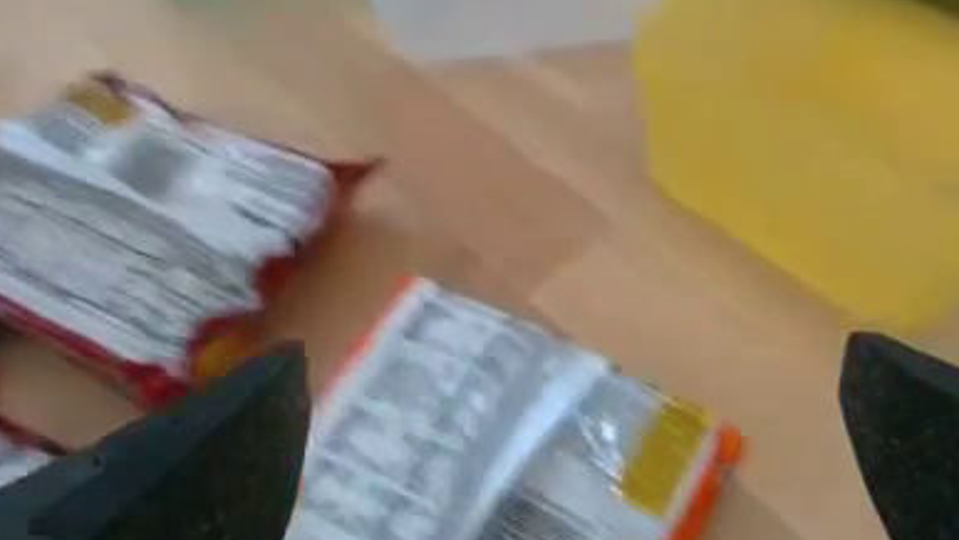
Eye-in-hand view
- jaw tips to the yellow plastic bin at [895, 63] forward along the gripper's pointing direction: 24cm
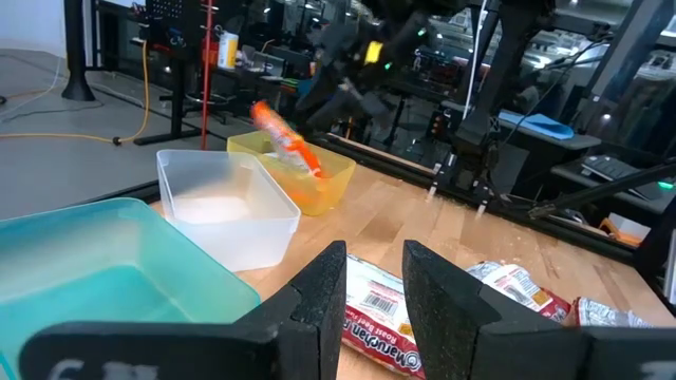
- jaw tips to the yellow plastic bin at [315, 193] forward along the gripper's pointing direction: 39cm
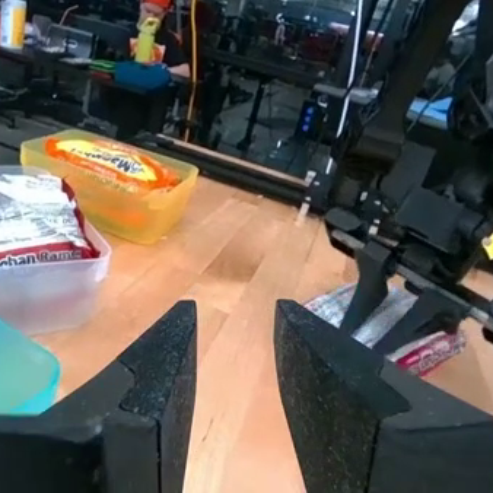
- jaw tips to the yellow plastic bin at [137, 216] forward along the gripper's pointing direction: 39cm
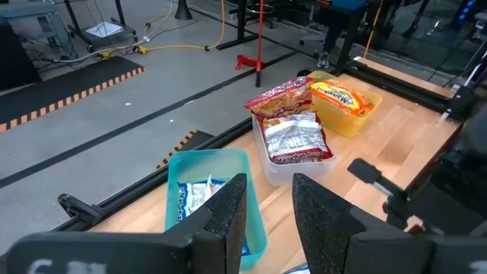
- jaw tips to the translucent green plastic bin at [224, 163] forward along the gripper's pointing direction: 30cm
